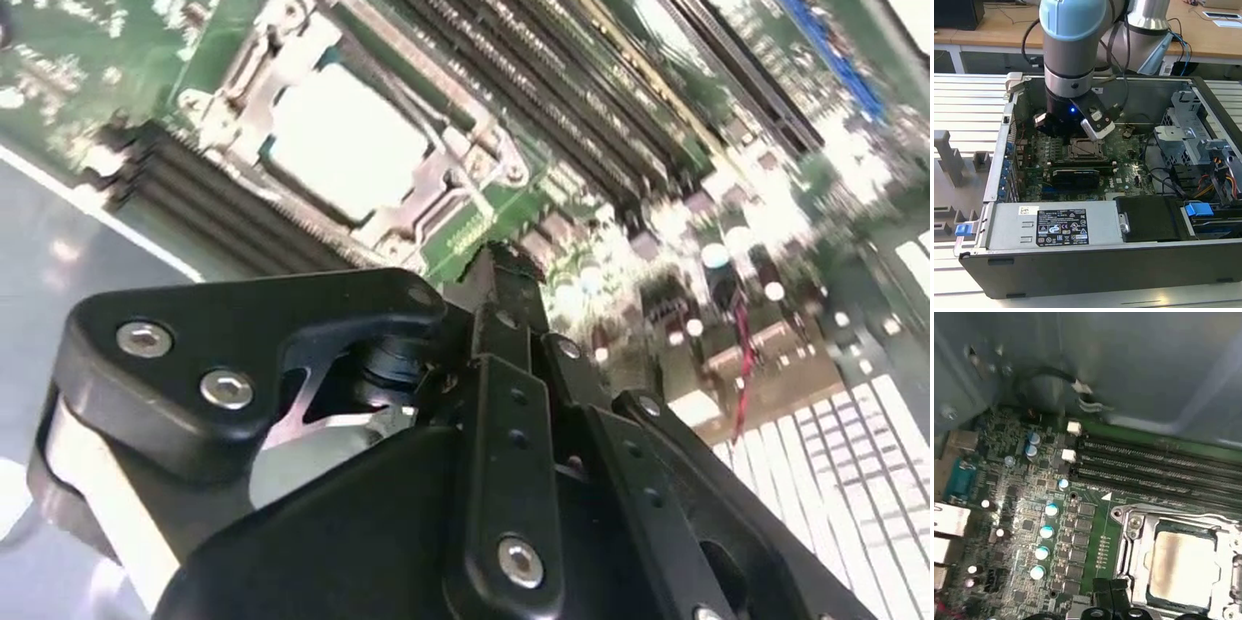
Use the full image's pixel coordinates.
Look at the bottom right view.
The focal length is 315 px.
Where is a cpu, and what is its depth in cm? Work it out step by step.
Pixel: (1179, 565)
Endpoints: (1178, 603), (1190, 534)
Size in the image = sqrt((1190 - 1178)^2 + (603 - 534)^2) = 70 px
Actual size ≈ 4.4 cm
Distance = focal length * actual size / size in the image = 315 * 4.4 / 70 = 19.8 cm
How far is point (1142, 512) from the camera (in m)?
0.22
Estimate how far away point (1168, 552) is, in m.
0.20
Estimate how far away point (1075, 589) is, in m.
0.20
